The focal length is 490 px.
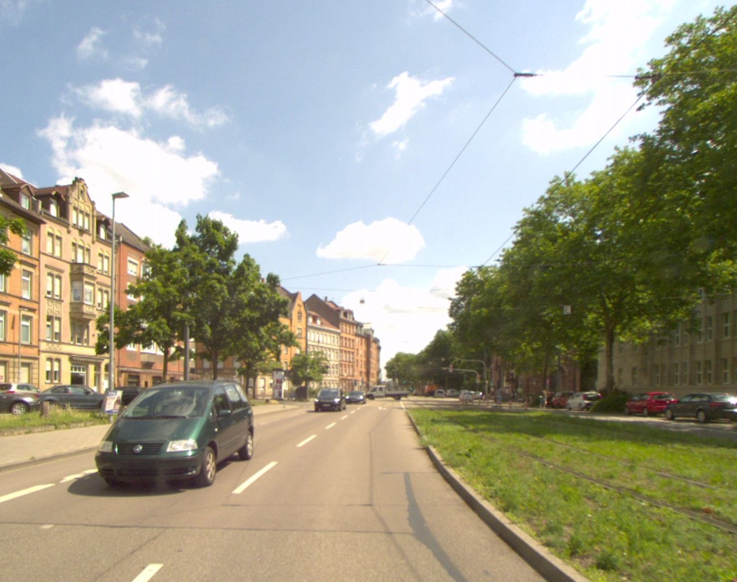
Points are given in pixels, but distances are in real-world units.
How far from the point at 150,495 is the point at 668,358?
53.2 metres

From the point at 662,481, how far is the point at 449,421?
12529mm

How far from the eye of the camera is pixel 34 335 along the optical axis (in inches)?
1391

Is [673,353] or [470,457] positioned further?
[673,353]

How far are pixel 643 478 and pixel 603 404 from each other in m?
30.9

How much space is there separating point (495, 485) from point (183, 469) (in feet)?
14.2

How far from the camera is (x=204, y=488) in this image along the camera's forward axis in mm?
6891

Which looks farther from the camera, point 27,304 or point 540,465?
point 27,304

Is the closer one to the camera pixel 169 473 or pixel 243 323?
pixel 169 473

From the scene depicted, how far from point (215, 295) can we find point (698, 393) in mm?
40997

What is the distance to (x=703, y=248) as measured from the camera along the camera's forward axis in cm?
2307

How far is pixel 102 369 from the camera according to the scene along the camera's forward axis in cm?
4328

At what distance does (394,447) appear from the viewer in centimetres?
1291

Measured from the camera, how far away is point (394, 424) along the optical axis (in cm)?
2063

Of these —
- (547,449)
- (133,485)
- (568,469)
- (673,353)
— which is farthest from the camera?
(673,353)

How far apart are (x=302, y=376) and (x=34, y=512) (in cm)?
5415

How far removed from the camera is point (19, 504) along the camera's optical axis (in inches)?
243

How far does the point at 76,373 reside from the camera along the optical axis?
141 ft

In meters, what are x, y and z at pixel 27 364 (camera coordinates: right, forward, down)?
(-26.74, 34.47, 5.34)

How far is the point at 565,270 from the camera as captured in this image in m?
36.3

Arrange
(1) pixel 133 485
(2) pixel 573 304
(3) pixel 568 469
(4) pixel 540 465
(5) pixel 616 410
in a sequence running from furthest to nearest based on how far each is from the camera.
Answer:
(5) pixel 616 410, (2) pixel 573 304, (4) pixel 540 465, (3) pixel 568 469, (1) pixel 133 485

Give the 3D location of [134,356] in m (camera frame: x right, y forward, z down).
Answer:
(-25.05, 48.67, 6.58)

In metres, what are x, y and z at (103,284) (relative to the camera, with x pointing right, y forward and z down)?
(-25.52, 44.68, -0.82)
